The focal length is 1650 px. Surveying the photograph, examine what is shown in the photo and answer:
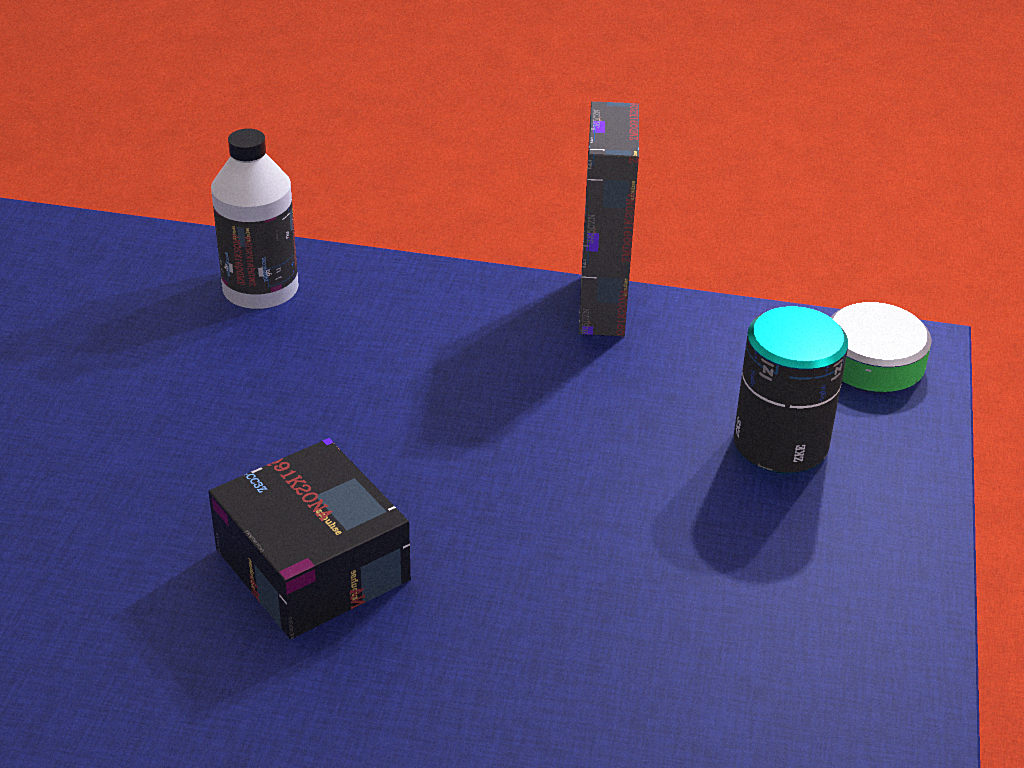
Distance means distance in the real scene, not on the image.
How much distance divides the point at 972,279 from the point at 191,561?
1951 millimetres

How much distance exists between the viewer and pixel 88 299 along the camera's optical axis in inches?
55.83

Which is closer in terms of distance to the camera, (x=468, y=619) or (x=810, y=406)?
(x=468, y=619)

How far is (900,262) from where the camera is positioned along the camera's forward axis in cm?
285.2

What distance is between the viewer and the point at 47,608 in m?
1.140

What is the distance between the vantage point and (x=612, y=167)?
4.224ft

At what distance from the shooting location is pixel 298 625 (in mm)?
1119

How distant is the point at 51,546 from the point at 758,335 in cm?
53.5

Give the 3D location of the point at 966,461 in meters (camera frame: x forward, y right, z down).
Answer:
(1.277, 0.351, 0.060)

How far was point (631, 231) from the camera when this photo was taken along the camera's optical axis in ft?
4.344

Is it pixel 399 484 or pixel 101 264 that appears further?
pixel 101 264

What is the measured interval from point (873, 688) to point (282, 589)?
0.398 metres

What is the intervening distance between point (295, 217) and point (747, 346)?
1811mm

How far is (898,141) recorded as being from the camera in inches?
124.67

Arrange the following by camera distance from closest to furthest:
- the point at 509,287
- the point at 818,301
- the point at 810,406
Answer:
the point at 810,406
the point at 509,287
the point at 818,301

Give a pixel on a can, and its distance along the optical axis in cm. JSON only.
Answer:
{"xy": [789, 389], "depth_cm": 120.6}

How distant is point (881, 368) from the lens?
4.325 feet

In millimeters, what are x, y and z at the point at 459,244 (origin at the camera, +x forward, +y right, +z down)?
(2869, -91, -242)
